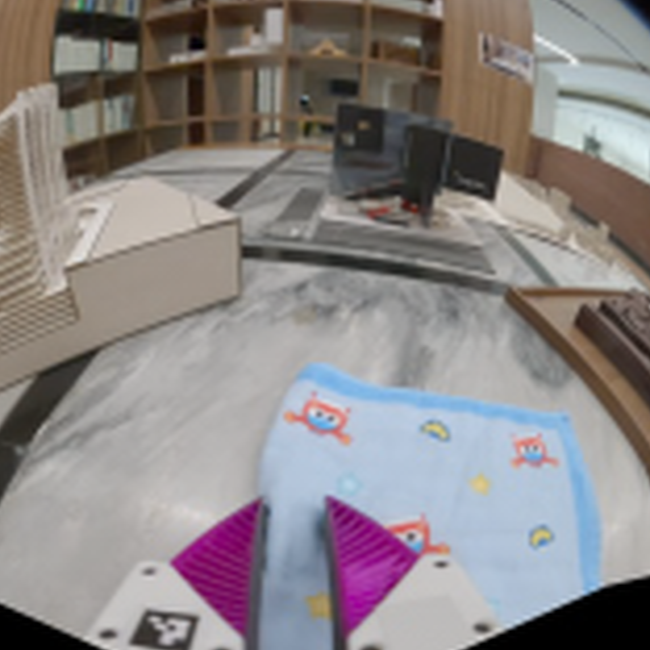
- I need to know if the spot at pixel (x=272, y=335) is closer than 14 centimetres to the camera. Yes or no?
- no
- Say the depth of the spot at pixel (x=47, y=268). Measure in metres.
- Its depth is about 0.230 metres.
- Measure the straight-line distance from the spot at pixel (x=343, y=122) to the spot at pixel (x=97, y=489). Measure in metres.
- The distance is about 0.683 metres.
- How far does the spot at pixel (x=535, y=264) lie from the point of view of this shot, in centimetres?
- It's about 59.8 centimetres away.
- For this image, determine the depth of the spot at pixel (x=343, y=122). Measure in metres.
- That's 0.619 metres.
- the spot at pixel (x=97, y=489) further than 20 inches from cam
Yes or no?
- no
